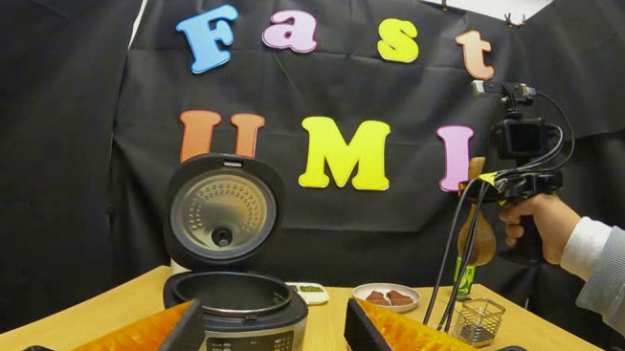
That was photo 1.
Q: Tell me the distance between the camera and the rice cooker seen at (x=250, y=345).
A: 339 millimeters.
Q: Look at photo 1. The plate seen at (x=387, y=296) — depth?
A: About 850 millimeters from the camera.
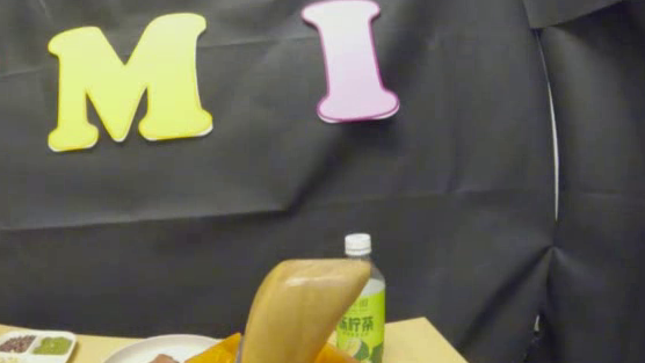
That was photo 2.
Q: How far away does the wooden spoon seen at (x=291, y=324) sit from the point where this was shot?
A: I'd say 96 millimeters.
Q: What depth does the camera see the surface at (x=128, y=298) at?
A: Close to 683 millimeters.
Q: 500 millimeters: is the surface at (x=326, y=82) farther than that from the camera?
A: yes
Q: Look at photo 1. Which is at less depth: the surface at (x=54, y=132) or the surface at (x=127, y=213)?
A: It's the surface at (x=54, y=132).
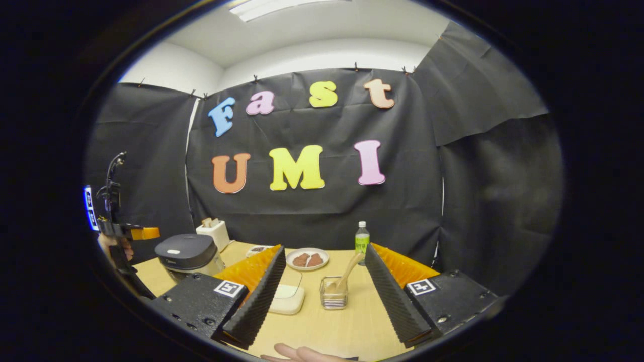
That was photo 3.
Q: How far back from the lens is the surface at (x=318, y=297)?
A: Somewhere near 422 millimeters.
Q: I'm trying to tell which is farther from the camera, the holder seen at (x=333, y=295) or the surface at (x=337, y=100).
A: I'd go with the surface at (x=337, y=100).
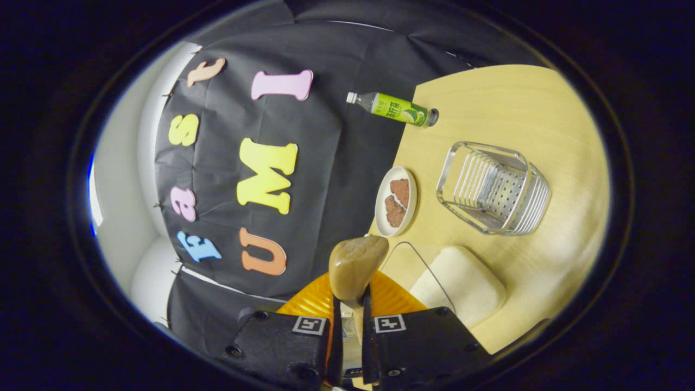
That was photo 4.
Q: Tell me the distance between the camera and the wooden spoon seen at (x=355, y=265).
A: The wooden spoon seen at (x=355, y=265) sits about 89 millimeters away.
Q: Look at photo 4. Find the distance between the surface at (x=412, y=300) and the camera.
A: 85 millimeters or so.
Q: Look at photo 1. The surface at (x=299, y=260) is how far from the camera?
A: It's roughly 1097 millimeters from the lens.
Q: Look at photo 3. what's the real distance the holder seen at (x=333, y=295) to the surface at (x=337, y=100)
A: Somewhere around 1202 millimeters.
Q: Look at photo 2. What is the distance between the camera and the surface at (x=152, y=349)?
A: Approximately 477 millimeters.
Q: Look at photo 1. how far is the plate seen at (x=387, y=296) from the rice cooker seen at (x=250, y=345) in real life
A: I'd say 619 millimeters.
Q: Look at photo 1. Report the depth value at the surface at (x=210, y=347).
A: The surface at (x=210, y=347) sits about 318 millimeters away.
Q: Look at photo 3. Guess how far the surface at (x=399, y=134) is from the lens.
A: Estimated at 920 millimeters.
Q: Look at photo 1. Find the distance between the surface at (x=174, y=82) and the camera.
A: Somewhere near 1062 millimeters.
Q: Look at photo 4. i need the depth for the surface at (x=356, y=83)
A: The depth is 588 millimeters.
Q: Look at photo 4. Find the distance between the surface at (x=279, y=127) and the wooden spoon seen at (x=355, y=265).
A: approx 769 millimeters
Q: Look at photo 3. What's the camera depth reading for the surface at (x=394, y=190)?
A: 951 millimeters.
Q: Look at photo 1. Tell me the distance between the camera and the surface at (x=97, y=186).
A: It's roughly 891 millimeters from the lens.
